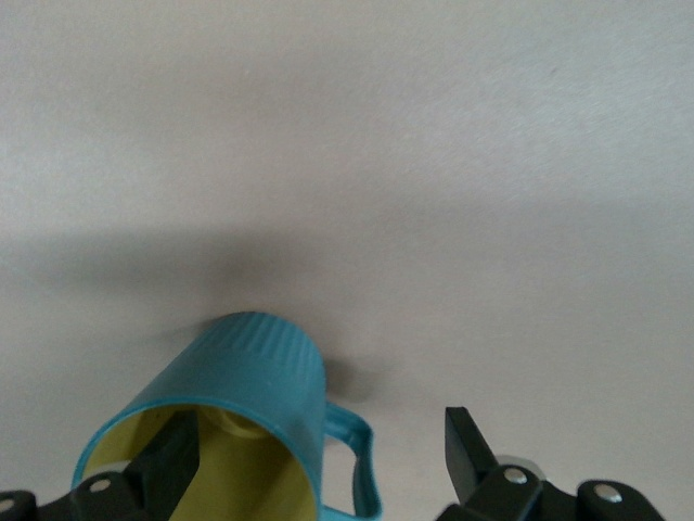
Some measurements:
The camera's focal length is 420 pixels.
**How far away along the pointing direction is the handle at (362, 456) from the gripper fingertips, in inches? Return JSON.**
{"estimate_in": 1.5}

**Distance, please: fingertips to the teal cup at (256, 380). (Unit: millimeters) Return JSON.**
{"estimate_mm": 29}

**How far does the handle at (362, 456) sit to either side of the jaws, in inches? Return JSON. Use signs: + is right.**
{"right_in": 0.7}

